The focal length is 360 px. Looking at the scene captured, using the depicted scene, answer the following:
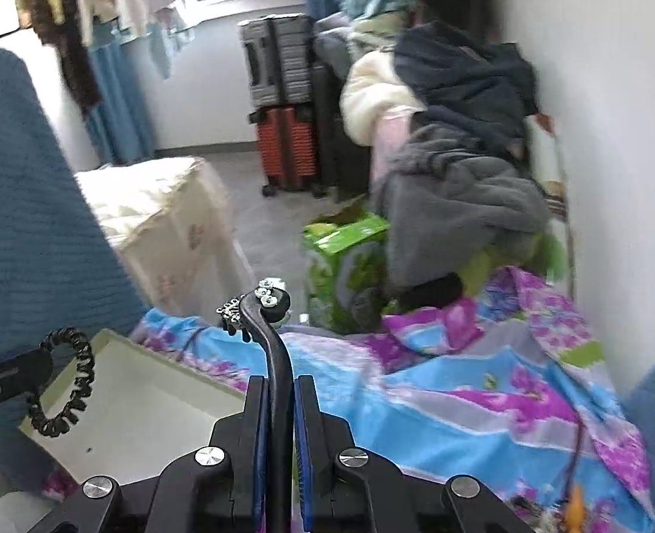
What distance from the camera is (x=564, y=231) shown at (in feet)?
2.27

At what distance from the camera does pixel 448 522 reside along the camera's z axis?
5.7 centimetres

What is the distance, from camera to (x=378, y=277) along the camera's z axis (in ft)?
3.00

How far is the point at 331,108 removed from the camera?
1.34 metres

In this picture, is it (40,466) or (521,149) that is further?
(521,149)

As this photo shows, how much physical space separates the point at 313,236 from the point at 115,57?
2041mm

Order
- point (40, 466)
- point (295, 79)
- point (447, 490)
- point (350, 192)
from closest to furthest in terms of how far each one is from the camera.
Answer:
point (447, 490) < point (40, 466) < point (295, 79) < point (350, 192)

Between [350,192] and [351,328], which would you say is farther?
[350,192]

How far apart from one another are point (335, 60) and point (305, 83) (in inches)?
6.82

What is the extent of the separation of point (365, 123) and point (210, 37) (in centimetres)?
141.3

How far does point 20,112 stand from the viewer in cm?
28.5

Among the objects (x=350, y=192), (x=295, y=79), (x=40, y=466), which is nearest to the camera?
(x=40, y=466)

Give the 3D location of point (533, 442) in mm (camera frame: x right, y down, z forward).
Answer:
(260, 203, 349)

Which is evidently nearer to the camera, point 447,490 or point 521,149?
point 447,490

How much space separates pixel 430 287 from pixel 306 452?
26.65 inches

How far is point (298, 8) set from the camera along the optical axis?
5.180 ft

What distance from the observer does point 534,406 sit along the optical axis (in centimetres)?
39.7

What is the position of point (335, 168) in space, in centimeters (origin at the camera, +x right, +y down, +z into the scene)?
(3.9, -41.5, 149.8)

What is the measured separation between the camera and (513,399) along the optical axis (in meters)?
0.41

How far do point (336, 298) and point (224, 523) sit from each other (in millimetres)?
794

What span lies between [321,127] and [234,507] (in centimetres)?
146.8

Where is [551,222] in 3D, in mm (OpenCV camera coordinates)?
(506, -104, 692)

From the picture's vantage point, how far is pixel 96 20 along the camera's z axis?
3.127 feet
